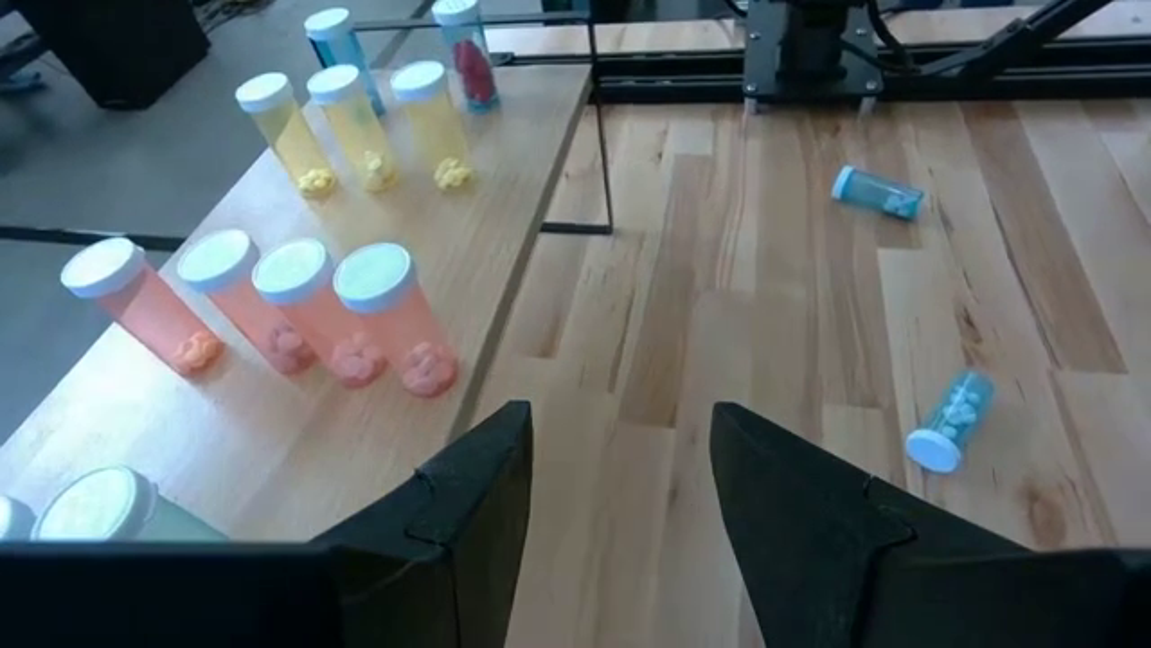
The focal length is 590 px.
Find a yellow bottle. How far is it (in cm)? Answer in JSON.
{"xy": [421, 78], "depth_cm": 28.7}
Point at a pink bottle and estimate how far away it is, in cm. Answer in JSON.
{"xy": [110, 276], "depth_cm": 21.2}
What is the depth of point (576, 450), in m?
0.367
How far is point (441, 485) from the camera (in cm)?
7.1
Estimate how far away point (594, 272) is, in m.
0.465
